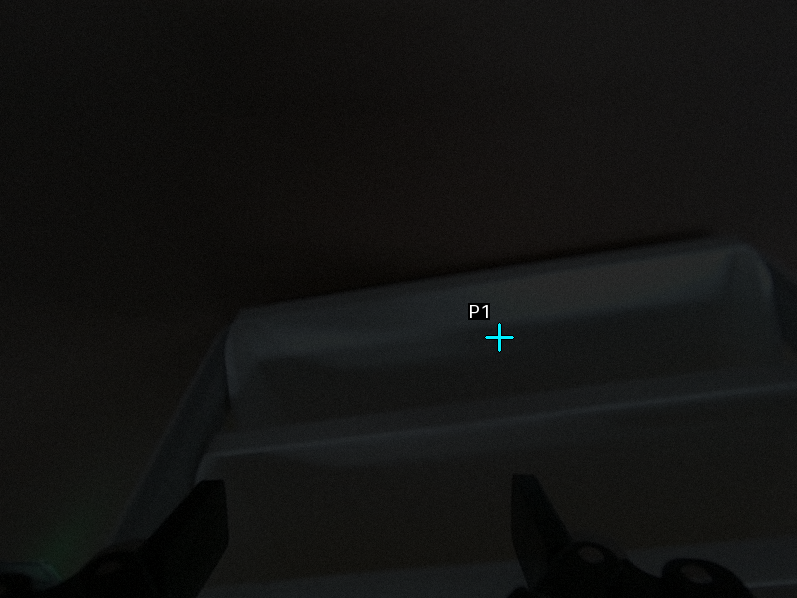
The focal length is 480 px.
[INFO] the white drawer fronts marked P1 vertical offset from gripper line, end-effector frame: 38 mm up.
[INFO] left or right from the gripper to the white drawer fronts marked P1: Right.
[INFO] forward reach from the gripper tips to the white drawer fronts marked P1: 89 mm.
